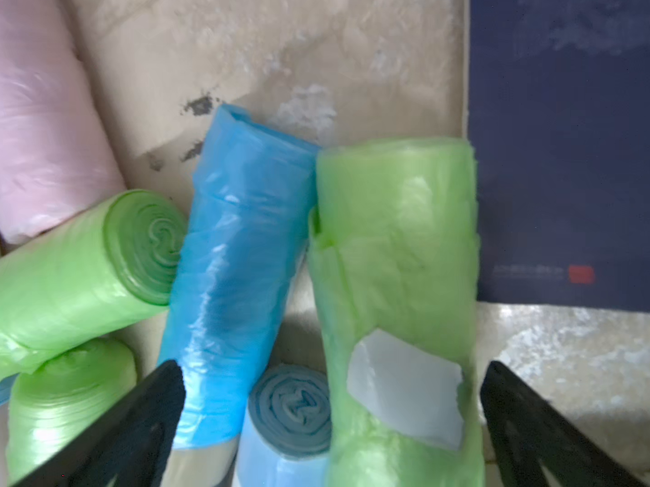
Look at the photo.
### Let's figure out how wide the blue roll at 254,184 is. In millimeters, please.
44 mm

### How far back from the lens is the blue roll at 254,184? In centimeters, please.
It's about 11 cm away.

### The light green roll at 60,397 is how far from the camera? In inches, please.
6 in, roughly.

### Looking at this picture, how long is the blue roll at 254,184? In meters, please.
I'd say 0.12 m.

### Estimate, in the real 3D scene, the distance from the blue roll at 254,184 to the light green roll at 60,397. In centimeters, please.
Looks like 14 cm.

